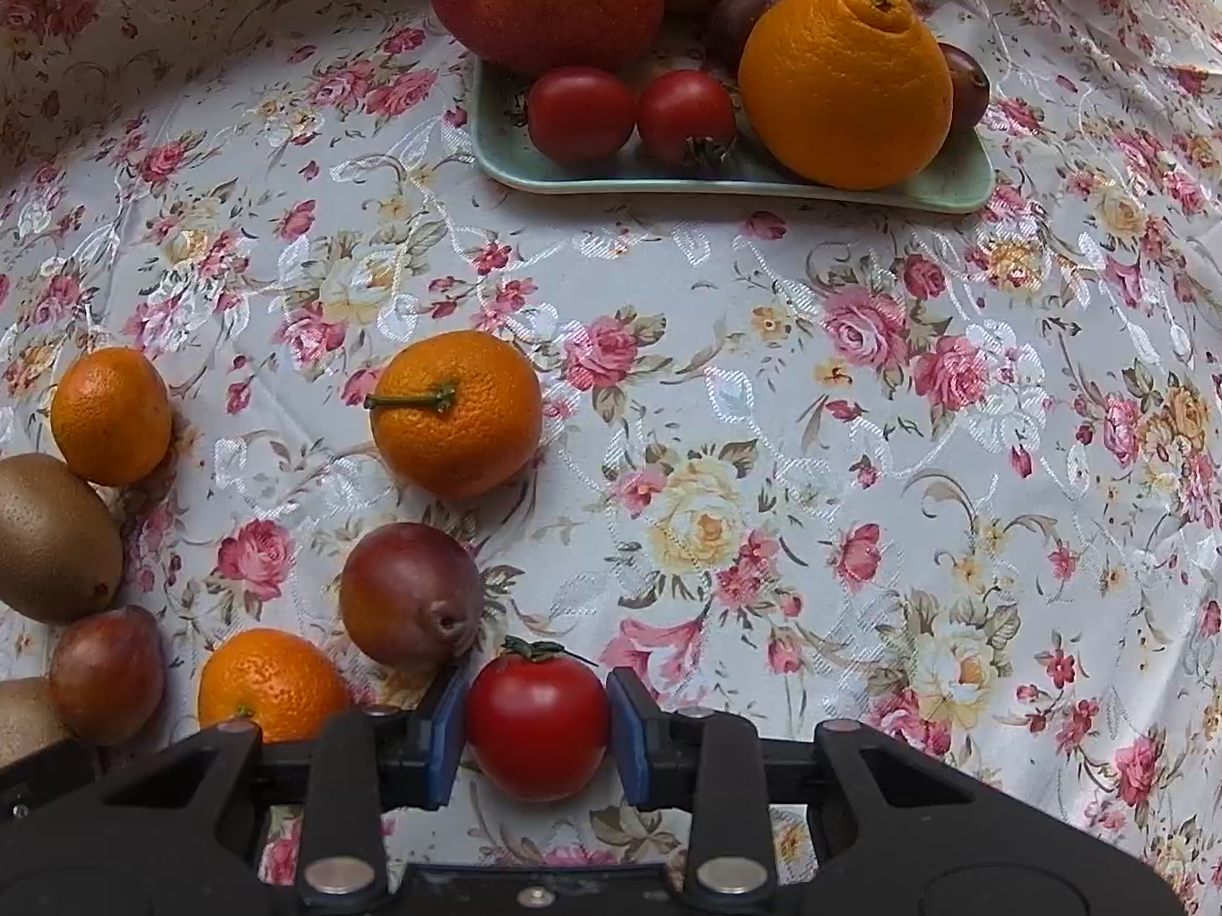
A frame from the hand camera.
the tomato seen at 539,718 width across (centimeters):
3.0
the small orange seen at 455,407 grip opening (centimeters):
4.2
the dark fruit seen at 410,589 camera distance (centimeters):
14.6
